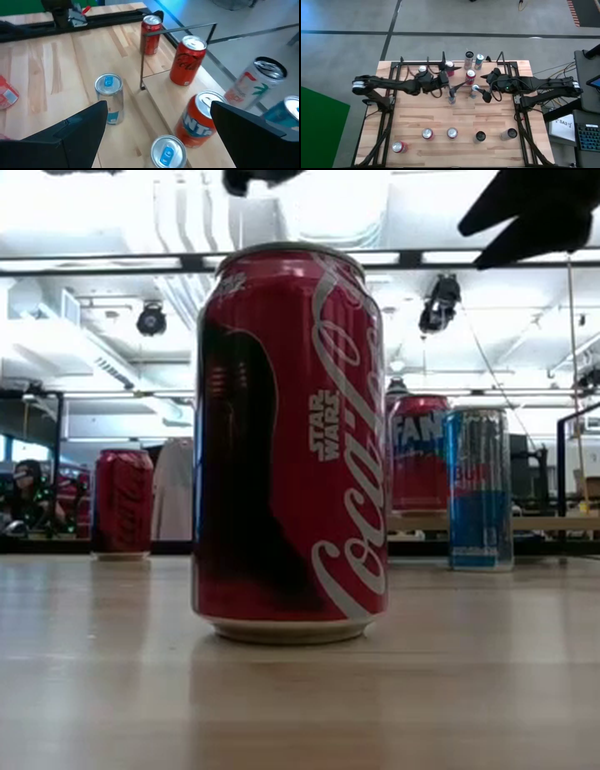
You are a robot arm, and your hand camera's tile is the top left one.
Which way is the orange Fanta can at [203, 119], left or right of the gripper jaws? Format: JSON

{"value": "right"}

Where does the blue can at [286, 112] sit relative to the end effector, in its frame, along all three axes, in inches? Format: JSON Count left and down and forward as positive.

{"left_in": -7.9, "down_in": 2.7, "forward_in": 4.1}

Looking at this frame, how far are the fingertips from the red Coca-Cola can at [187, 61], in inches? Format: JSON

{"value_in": 9.8}

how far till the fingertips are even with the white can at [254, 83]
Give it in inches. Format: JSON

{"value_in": 5.8}

